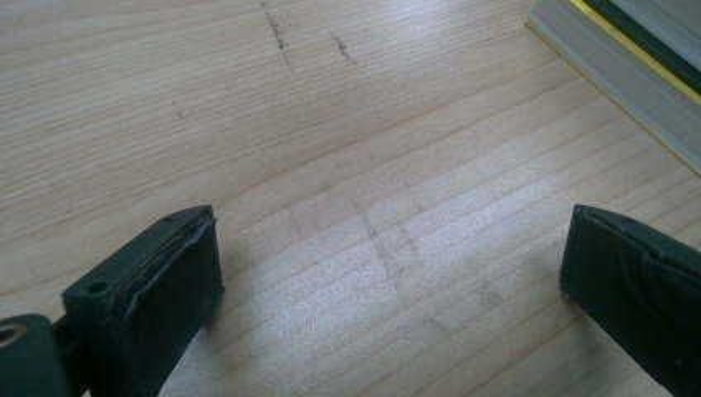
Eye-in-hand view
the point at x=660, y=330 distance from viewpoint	6.3 cm
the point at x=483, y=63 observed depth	13.2 cm
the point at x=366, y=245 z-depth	10.2 cm
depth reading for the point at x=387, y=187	11.0 cm
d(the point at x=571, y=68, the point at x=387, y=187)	8.6 cm
